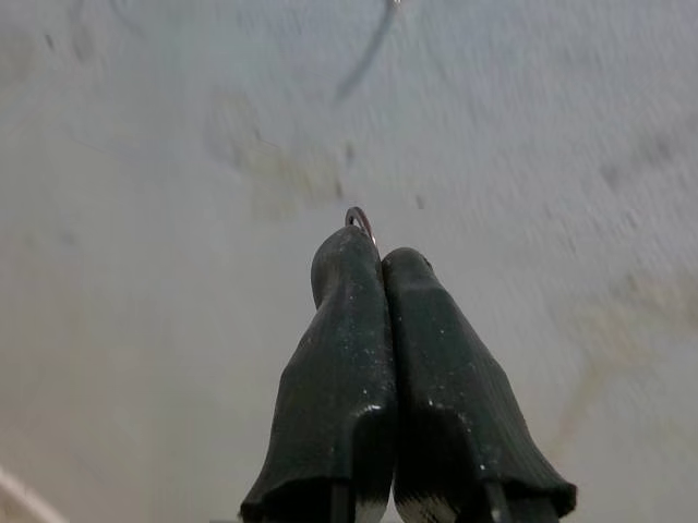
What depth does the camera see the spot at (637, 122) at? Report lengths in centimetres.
It's 20.3 centimetres away.
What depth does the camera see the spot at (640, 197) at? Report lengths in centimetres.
It's 21.2 centimetres away.
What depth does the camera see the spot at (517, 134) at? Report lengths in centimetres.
It's 22.6 centimetres away.
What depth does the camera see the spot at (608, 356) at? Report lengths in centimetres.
It's 24.3 centimetres away.
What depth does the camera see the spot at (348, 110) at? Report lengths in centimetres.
It's 26.2 centimetres away.
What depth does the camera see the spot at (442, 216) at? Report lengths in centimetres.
It's 25.7 centimetres away.
